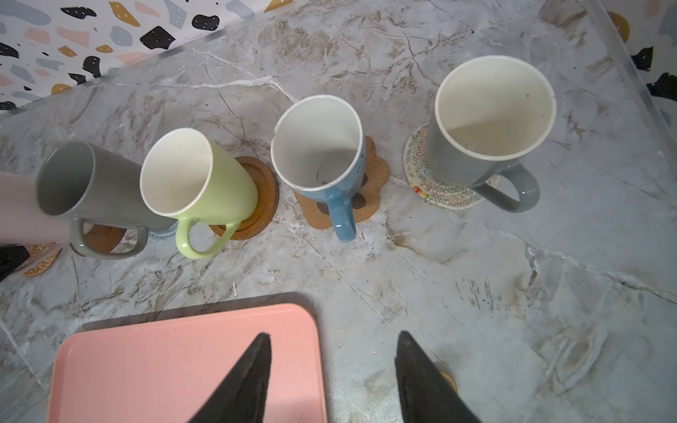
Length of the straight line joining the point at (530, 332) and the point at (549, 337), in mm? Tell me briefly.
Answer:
My estimate is 16mm.
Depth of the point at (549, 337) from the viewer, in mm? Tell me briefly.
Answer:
The depth is 226mm.
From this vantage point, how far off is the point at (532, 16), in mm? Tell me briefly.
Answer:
Its depth is about 297mm.
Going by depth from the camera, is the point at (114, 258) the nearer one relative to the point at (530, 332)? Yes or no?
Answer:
no
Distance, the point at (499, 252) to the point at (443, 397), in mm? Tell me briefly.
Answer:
Roughly 238mm.
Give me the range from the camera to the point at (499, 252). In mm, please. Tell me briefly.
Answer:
Somewhere near 250mm.
